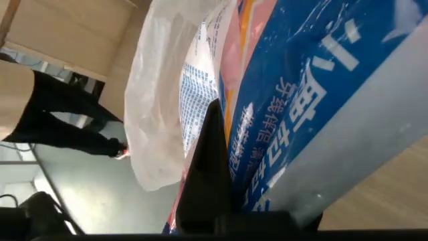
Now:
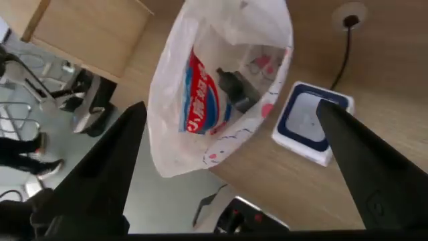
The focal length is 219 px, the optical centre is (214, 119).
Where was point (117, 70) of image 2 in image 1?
[103, 69]
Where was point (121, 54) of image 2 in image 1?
[106, 52]
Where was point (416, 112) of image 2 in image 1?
out of view
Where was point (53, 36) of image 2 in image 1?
[29, 38]
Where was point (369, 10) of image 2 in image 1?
out of view
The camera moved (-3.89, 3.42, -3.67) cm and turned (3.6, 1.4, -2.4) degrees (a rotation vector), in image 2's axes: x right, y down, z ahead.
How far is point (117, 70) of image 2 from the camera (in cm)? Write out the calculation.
Same point in image 1: (103, 69)
Lens distortion: small
With the camera's turn undone = (103, 69) rotated by (-3.6, -1.4, 2.4) degrees = (100, 78)
Parallax in x = 100 − 117 = -17 px
Pixels from centre = 100 − 214 = -114 px
Depth = (focal length × move right − pixels from centre × move ahead) ÷ parallax = (219 × (-3.89) − (-114) × (-3.67)) ÷ (-17) = (-851.91 − 418.38) ÷ (-17) = -1270.29 ÷ (-17) = 74.7 cm
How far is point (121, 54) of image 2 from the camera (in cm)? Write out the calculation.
Same point in image 1: (106, 52)
Lens distortion: small
With the camera's turn undone = (106, 52) rotated by (-3.6, -1.4, 2.4) degrees = (104, 62)
Parallax in x = 104 − 121 = -17 px
Pixels from centre = 104 − 214 = -110 px
Depth = (focal length × move right − pixels from centre × move ahead) ÷ parallax = (219 × (-3.89) − (-110) × (-3.67)) ÷ (-17) = (-851.91 − 403.7) ÷ (-17) = -1255.61 ÷ (-17) = 73.9 cm
